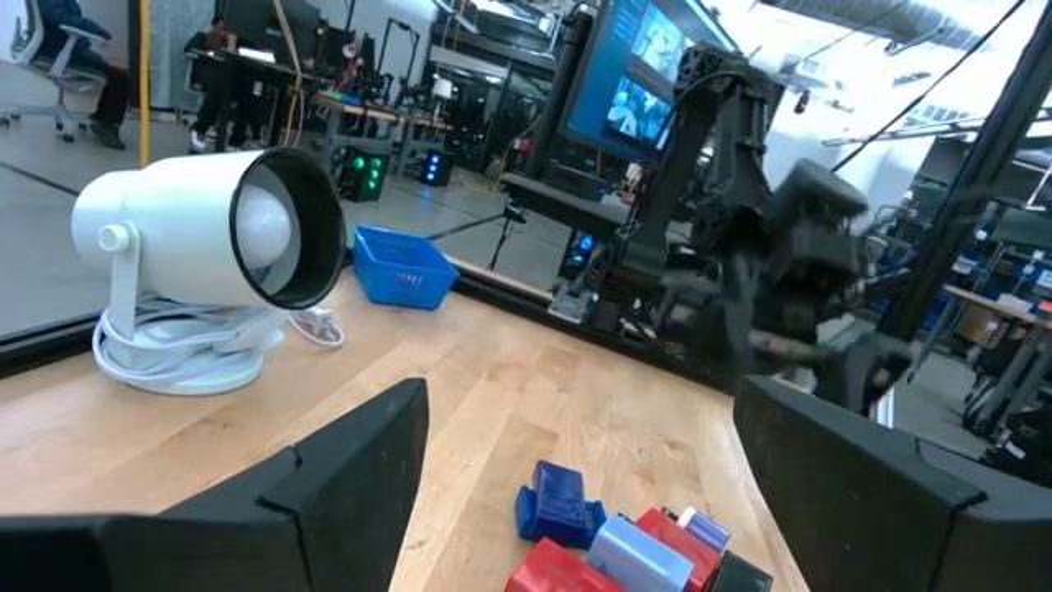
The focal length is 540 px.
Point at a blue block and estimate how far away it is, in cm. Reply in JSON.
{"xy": [556, 517], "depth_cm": 33.5}
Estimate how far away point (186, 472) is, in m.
0.309
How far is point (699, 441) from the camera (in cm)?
56.4
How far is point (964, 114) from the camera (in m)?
3.654
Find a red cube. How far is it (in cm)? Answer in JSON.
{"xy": [553, 569], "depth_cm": 29.4}
